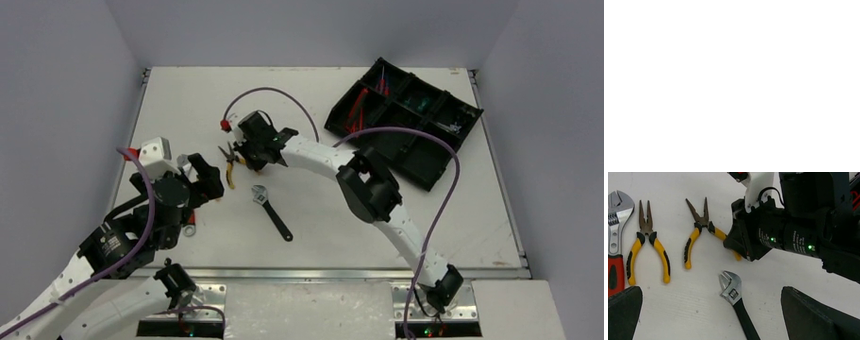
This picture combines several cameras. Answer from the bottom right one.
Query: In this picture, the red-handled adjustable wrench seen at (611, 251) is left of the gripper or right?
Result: left
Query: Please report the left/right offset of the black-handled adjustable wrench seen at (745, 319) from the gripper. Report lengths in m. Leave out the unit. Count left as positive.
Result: -0.052
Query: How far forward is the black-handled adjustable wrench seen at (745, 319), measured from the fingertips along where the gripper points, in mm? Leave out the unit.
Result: 108
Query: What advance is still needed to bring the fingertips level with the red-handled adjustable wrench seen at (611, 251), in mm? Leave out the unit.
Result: 181
